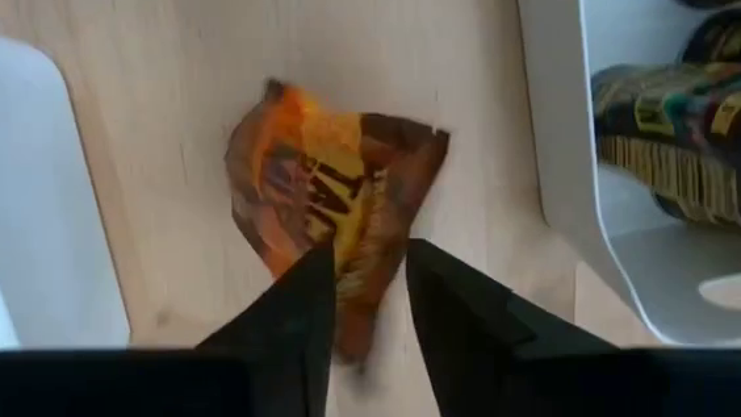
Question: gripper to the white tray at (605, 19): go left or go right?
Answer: right

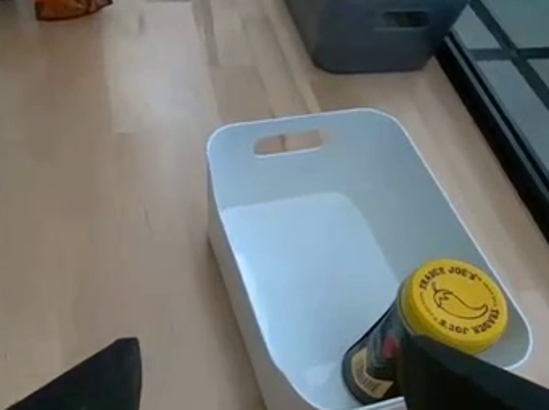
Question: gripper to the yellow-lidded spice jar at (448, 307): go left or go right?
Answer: right

